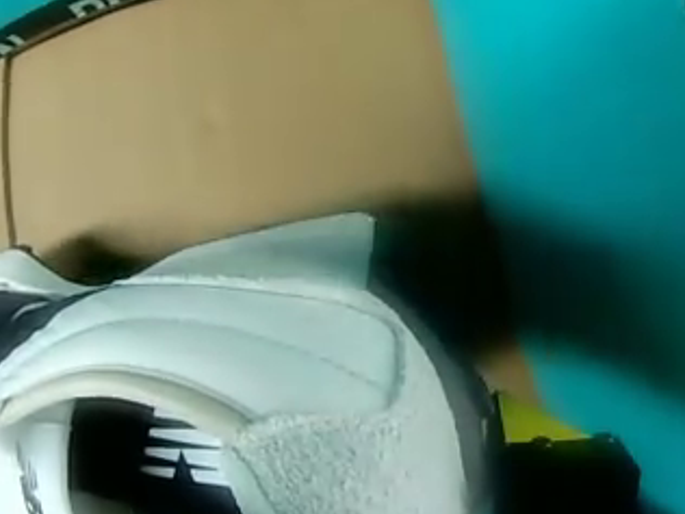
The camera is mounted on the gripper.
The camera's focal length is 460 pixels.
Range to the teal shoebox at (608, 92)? 3.9 in.
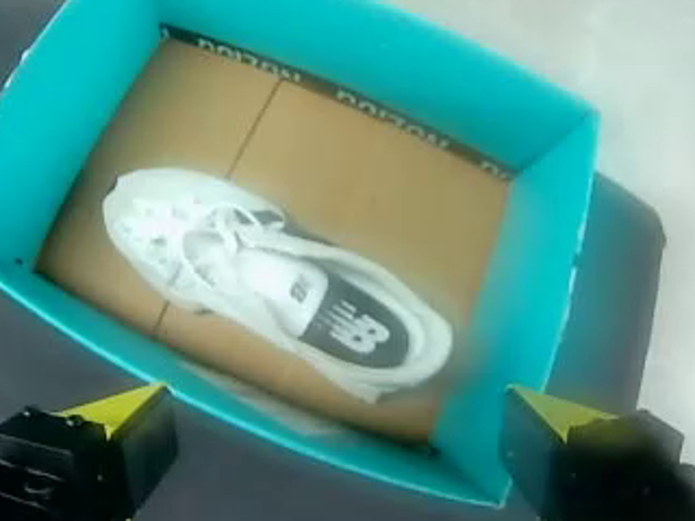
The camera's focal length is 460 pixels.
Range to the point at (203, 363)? 14.5 in.
